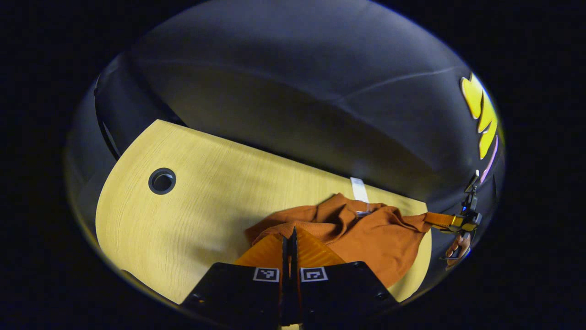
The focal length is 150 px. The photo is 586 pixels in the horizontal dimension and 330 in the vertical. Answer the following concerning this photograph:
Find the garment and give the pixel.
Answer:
[366,233]

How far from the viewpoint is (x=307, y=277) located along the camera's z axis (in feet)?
0.18

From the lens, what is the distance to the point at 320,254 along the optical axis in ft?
0.28

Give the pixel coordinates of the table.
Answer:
(182,215)

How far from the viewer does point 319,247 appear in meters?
0.10

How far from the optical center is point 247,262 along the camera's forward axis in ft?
0.24

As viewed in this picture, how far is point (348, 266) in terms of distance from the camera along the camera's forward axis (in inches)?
2.42

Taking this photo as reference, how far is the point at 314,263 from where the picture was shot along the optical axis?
76 mm

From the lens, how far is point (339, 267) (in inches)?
2.42

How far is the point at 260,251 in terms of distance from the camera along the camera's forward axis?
9.0 centimetres
